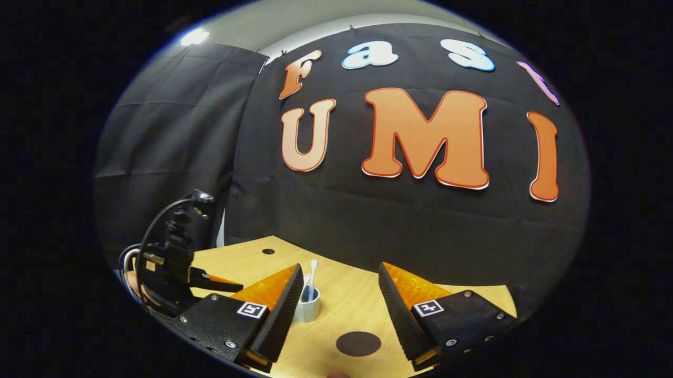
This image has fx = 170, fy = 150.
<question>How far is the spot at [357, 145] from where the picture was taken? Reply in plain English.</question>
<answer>It's about 48.7 cm away.</answer>
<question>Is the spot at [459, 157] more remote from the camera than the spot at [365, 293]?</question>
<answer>Nope</answer>
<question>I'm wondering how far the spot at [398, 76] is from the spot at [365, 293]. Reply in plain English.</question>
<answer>~76.5 cm</answer>
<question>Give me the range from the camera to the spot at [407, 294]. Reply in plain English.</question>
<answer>8.4 cm.</answer>
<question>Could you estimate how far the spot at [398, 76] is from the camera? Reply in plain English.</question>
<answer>Around 37.0 cm.</answer>
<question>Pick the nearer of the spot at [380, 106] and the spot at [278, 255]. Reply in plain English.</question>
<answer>The spot at [380, 106], it seems.</answer>
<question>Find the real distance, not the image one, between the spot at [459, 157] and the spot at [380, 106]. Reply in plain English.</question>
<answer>Around 27.2 cm, point to point.</answer>
